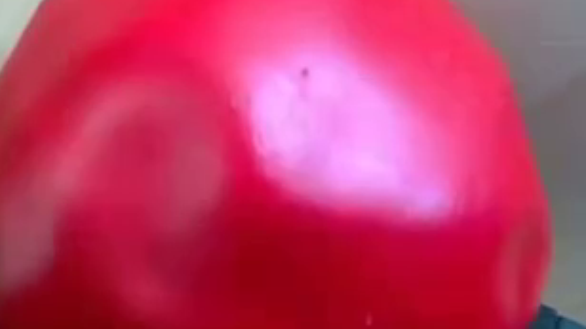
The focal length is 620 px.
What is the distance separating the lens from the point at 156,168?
0.055m

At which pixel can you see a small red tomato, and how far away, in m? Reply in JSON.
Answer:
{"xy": [261, 185], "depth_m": 0.055}

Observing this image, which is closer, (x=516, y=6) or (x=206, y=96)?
(x=206, y=96)

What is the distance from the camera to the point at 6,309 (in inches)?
2.49

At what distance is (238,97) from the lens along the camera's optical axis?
0.180 feet

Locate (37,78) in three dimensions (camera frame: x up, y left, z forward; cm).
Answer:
(0.9, 2.7, 6.1)

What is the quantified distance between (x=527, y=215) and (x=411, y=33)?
0.075 feet

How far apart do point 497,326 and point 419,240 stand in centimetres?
1.5

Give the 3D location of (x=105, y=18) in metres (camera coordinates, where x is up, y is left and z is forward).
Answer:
(0.015, 0.019, 0.059)

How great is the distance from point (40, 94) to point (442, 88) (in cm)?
4.0

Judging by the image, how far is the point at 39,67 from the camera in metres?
0.061

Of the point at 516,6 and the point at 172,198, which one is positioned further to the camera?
the point at 516,6

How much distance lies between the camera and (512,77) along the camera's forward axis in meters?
0.119

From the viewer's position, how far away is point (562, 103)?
122mm

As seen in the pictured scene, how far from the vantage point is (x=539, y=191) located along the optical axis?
0.075m

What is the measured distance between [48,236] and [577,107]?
0.100 m

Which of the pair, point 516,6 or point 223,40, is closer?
point 223,40

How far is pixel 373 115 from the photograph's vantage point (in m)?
0.059
